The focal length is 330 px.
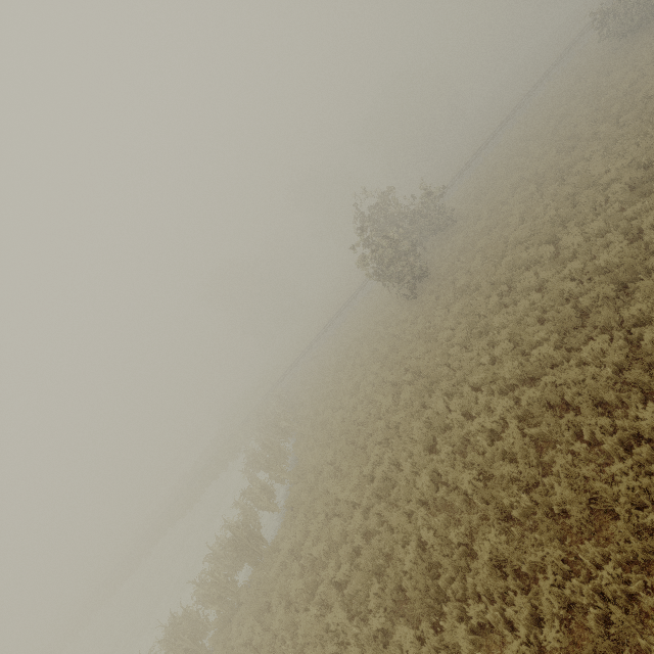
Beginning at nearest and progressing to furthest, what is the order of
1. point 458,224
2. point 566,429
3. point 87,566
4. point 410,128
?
point 566,429
point 458,224
point 410,128
point 87,566

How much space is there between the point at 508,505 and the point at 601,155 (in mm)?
15853

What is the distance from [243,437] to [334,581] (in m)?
23.3

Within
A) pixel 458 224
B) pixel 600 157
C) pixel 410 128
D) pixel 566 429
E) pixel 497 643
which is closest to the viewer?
pixel 497 643

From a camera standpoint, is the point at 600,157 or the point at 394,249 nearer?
the point at 600,157

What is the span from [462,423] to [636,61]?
898 inches

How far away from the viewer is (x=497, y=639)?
616 cm

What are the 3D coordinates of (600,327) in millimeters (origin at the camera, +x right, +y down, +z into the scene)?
(7452, 14, 8914)

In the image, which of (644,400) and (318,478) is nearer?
(644,400)

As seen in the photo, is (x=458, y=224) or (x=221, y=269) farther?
(x=221, y=269)

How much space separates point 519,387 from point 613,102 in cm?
1742

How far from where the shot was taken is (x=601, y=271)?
998 cm

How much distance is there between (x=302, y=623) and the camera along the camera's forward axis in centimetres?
984

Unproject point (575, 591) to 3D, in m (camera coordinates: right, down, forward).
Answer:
(4.15, 4.41, 5.46)

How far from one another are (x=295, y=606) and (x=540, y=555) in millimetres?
8726

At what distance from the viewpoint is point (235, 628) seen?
12.4m

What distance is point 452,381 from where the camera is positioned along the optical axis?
1190cm

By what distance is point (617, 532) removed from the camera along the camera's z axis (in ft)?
18.2

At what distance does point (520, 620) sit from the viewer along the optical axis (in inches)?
225

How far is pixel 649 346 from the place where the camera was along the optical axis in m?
6.96
